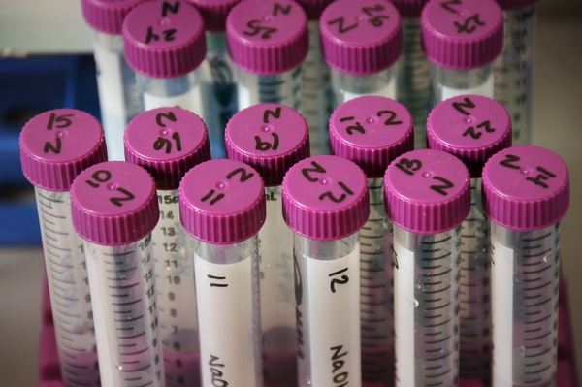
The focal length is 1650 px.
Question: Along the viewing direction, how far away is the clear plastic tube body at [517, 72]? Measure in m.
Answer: 0.452 metres.

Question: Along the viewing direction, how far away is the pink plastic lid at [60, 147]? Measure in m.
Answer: 0.403 metres.

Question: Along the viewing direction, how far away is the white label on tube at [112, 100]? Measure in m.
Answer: 0.448 metres.

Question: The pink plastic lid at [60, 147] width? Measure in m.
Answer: 0.022 metres.

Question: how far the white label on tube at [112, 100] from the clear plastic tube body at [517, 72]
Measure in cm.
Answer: 11.1 centimetres.

